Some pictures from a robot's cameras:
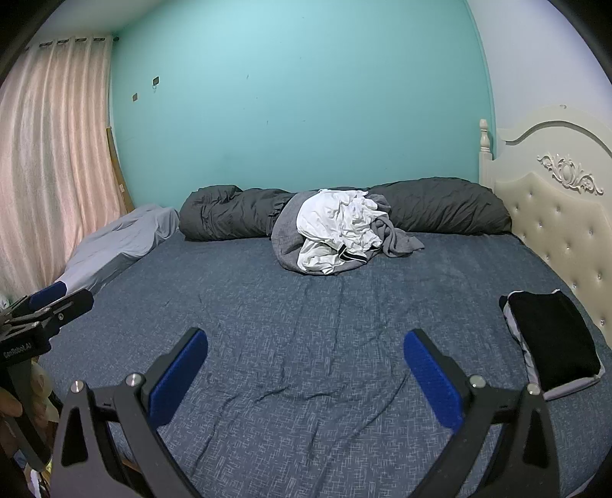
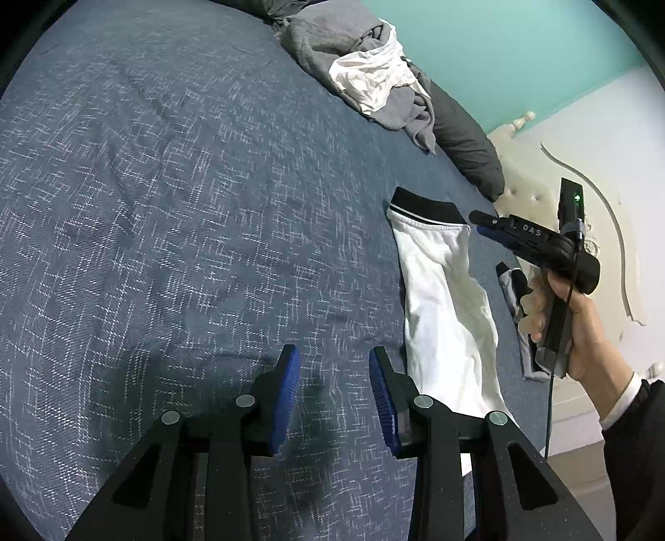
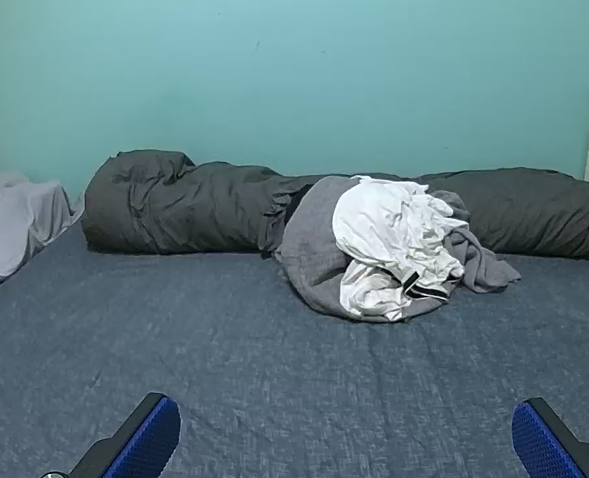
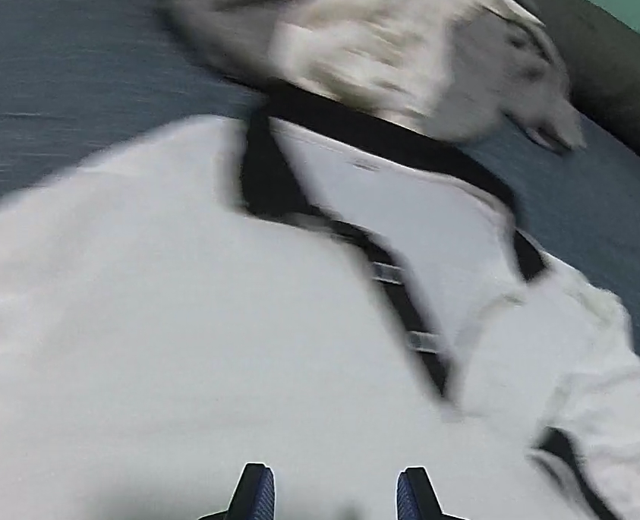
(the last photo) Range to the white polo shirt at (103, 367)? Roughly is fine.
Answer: 17cm
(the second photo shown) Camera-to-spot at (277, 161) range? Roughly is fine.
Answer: 20cm
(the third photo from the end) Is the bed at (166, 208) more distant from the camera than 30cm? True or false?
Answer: false
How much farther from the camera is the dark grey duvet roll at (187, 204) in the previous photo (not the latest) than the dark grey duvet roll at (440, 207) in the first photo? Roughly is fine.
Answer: 17cm
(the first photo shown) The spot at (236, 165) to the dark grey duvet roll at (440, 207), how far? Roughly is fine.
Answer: 120cm
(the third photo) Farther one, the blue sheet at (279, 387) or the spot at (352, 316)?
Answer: the spot at (352, 316)
